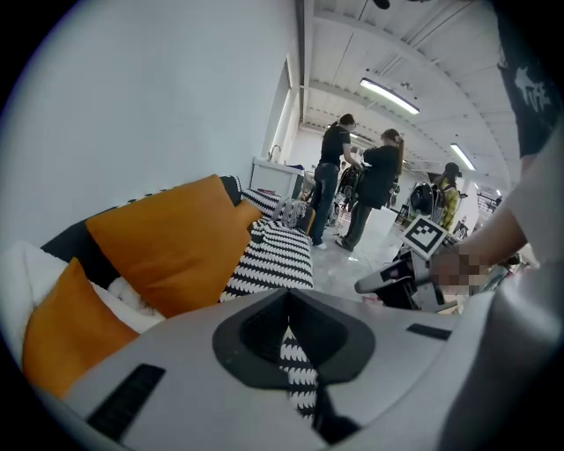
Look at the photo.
1. what's the real distance pixel column 264, row 303 to pixel column 190, row 210
Give it in cm.
39.7 cm.
2. Say how far pixel column 243, row 175 is from pixel column 176, row 262. Give it in cm.
103.4 cm.
3. Estimate how far from the lens pixel column 328, row 167 is. Give it in cm.
137.6 cm.
